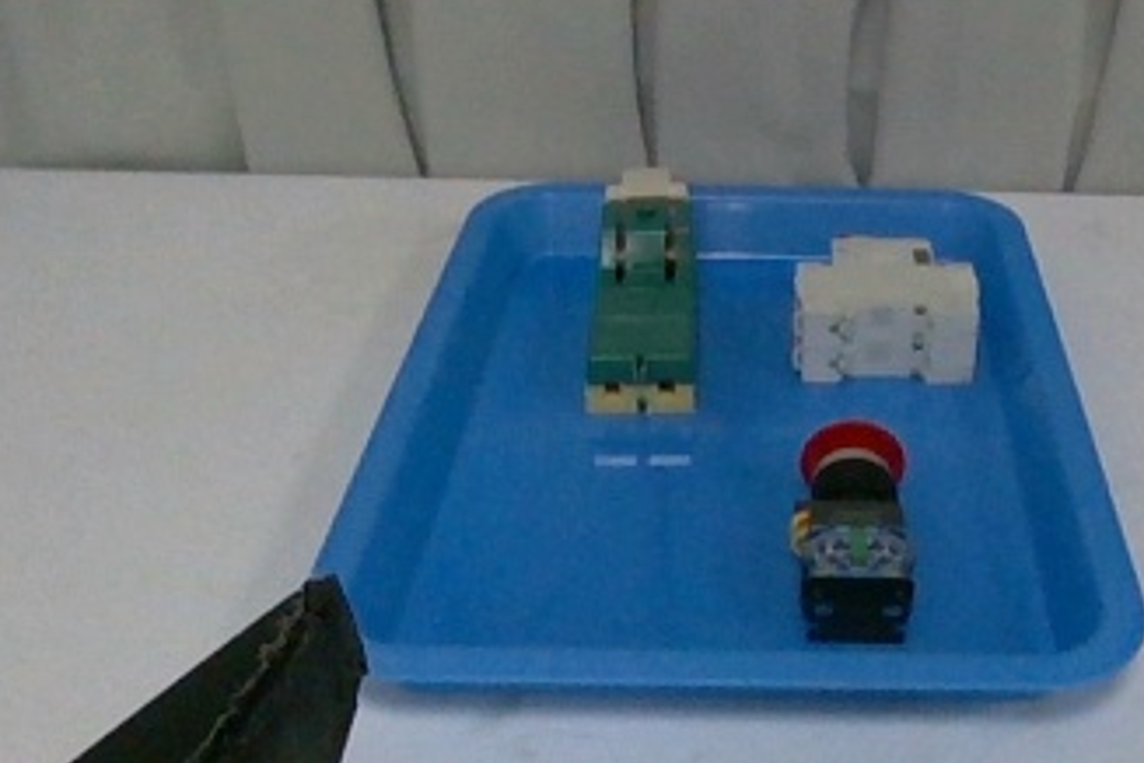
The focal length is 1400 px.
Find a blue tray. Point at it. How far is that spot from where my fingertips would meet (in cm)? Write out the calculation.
Where the fingertips would meet: at (897, 601), depth ≈ 10.2 cm
Blue tray: at (523, 540), depth ≈ 50.7 cm
Ahead = object depth − fingertip depth = 50.7 − 10.2 = 40.5 cm
Right of the fingertips ≈ -10.0 cm
Down from the fingertips ≈ 6.3 cm
Distance = √(ahead² + right² + down²) = √(40.5² + (-10.0)² + 6.3²) = 42.2 cm
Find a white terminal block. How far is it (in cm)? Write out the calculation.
Position in the image: (883, 306)
Opposite edges: (795, 311), (977, 311)
Size in pixels = 977 − 795 = 182 px
Real size ≈ 7.6 cm
Depth = focal length × real size ÷ size in pixels = 1400 × 7.6 ÷ 182 = 58.5 cm
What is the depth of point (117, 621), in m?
0.468
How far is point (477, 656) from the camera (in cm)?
41.7
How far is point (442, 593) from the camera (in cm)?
48.3
